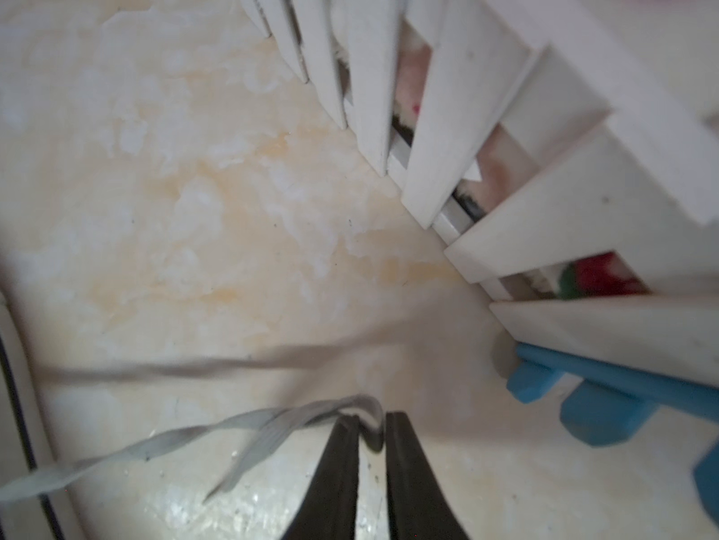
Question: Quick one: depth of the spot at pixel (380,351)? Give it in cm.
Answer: 13.9

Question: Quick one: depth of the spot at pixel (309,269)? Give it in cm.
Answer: 14.5

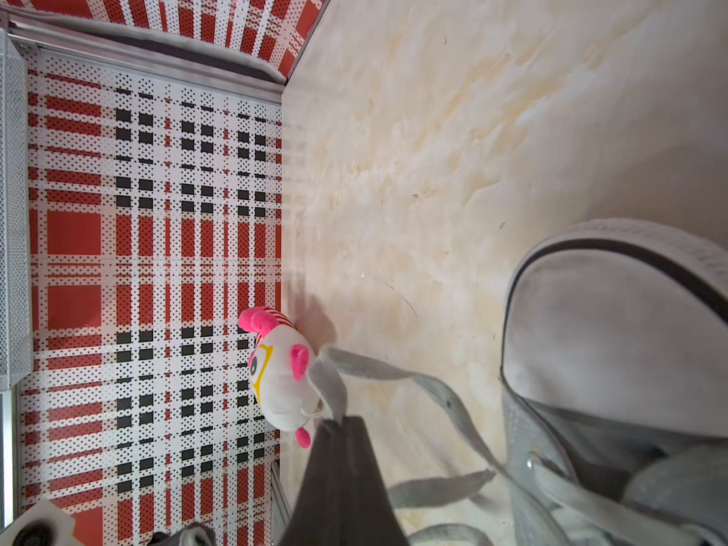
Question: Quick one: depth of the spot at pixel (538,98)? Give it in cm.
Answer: 15.5

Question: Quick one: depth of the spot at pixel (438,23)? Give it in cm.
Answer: 21.5

